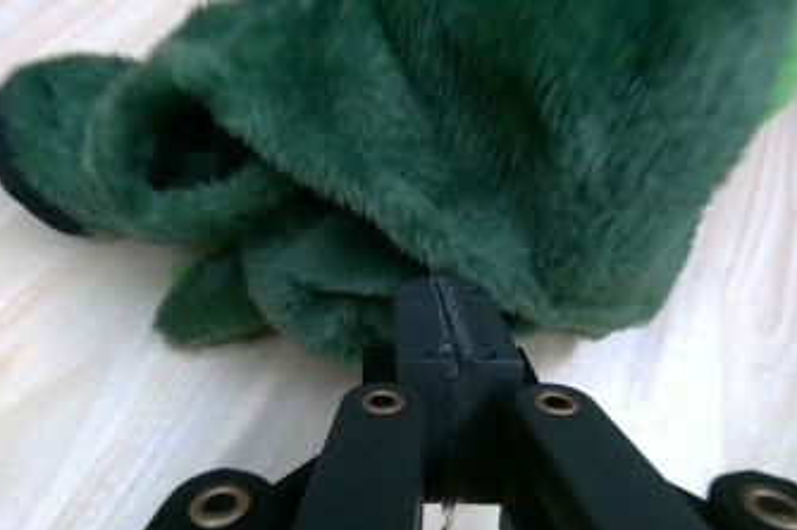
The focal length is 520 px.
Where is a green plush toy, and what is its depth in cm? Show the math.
Position in the image: (361, 142)
Edge pixels: (1, 180), (721, 180)
Size in the image = 721 − 1 = 720 px
Actual size ≈ 17.2 cm
Depth = focal length × actual size / size in the image = 520 × 17.2 / 720 = 12.4 cm
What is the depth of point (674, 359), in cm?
15.4
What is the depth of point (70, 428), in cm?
13.0
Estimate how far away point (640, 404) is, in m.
0.15
